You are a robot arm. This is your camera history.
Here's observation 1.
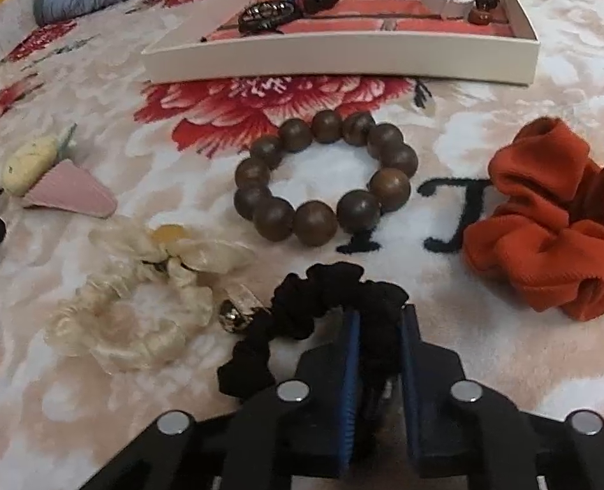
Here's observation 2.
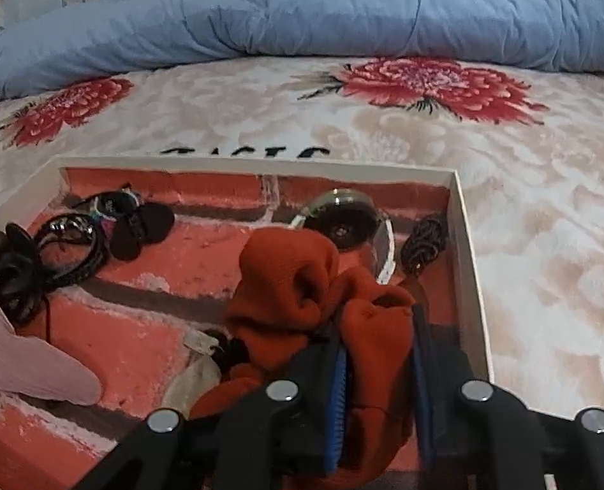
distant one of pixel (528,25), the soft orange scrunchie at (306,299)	pixel (528,25)
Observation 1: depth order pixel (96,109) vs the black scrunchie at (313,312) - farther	pixel (96,109)
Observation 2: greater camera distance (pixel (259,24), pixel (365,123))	pixel (259,24)
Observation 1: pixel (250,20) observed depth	14.4 inches
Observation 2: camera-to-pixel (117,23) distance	23.2 inches
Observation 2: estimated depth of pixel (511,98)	15.8 inches
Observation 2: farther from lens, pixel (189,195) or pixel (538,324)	pixel (189,195)
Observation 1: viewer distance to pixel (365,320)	4.7 inches
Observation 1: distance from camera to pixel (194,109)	11.1 inches
